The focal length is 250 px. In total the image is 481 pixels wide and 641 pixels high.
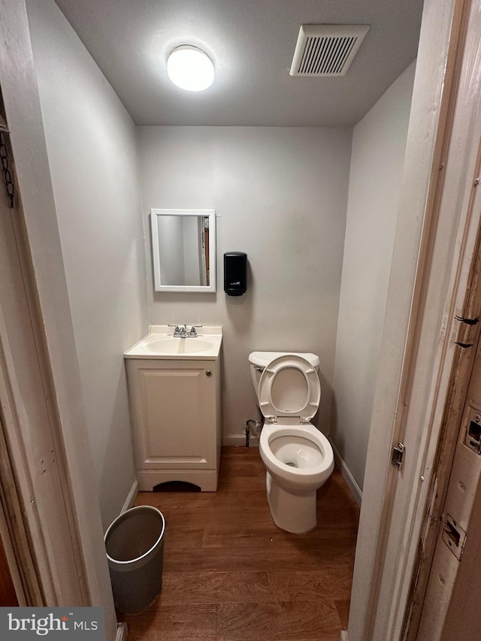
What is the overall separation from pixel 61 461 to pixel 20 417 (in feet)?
0.60

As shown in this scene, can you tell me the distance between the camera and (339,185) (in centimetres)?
170

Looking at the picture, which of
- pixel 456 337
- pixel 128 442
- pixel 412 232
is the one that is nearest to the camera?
pixel 456 337

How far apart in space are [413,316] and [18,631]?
1190 millimetres

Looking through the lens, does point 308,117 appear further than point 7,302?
Yes

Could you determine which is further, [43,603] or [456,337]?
[43,603]

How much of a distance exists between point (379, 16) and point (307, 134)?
75 cm

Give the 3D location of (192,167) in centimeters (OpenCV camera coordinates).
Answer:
(-32, -104, 167)

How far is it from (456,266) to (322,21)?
113 cm

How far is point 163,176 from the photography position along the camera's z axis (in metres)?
1.67

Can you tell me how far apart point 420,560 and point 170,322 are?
5.61 ft

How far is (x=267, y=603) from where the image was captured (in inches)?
41.9

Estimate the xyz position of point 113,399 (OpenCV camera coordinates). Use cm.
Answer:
(-67, 42, 131)

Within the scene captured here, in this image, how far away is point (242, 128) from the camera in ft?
5.33

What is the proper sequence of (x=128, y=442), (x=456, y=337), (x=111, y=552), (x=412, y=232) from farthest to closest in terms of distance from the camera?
(x=128, y=442), (x=111, y=552), (x=412, y=232), (x=456, y=337)

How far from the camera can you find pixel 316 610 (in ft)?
3.43

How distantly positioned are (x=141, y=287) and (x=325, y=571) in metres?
1.88

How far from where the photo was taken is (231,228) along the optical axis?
175 centimetres

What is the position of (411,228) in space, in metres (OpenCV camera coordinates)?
(0.39, -0.21, 0.56)

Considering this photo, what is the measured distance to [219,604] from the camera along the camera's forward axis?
1.06 m

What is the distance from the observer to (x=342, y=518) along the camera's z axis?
1.44 metres

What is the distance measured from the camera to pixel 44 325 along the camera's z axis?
552 millimetres

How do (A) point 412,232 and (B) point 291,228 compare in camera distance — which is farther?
(B) point 291,228
